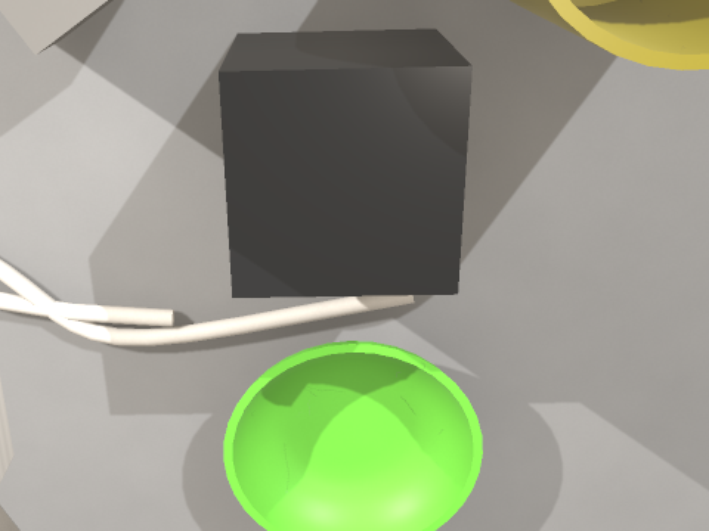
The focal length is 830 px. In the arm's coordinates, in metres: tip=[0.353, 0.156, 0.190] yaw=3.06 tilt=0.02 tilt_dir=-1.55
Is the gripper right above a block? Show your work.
Block: at (344, 162)
Going straight down, the gripper lands at: (345, 185)
Gap right in the picture ≈ 0.000 m
Gap up in the picture ≈ 0.006 m
Picture right, in the arm's axes = (cos(yaw), sin(yaw)) = (cos(3.06), sin(3.06)) = (-0.997, 0.082)
Picture up, in the arm's axes = (-sin(yaw), cos(yaw)) = (-0.082, -0.997)
Move = gap right × picture right + gap up × picture up = 0.000 × (-0.997, 0.082) + 0.006 × (-0.082, -0.997) = (0.000, -0.006) m
Goal = tip + move = (0.353, 0.156) + (0.000, -0.006) = (0.353, 0.150) m
Distance to move = √(0.000² + (-0.006)²) = 0.006 m
Lined up (within 0.02 m)? 0.006 < 0.02, so yes
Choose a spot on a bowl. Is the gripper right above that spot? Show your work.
Bowl: at (353, 441)
Going straight down, the gripper lands at: (345, 185)
Gap right in the picture ≈ 0.009 m
Gap up in the picture ≈ -0.113 m
Picture right, in the arm's axes = (cos(yaw), sin(yaw)) = (cos(3.06), sin(3.06)) = (-0.997, 0.082)
Picture up, in the arm's axes = (-sin(yaw), cos(yaw)) = (-0.082, -0.997)
Move = gap right × picture right + gap up × picture up = 0.009 × (-0.997, 0.082) + (-0.113) × (-0.082, -0.997) = (0.000, 0.113) m
Goal = tip + move = (0.353, 0.156) + (0.000, 0.113) = (0.353, 0.269) m
Distance to move = √(0.000² + 0.113²) = 0.113 m
Lined up (within 0.02 m)? 0.113 ≥ 0.02, so no
